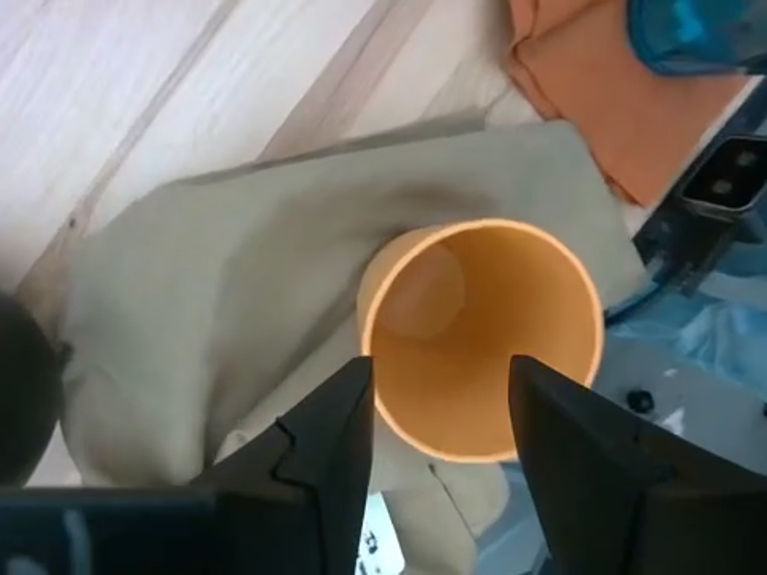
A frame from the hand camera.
For alignment with the tan cloth near [216, 273], the direction of travel is left.
The TCP must translate sideways to align with the orange cup near [481, 334], by 0.026 m to the right.
The gripper's remaining advance to be level with the tan cloth near [216, 273] is 0.097 m.
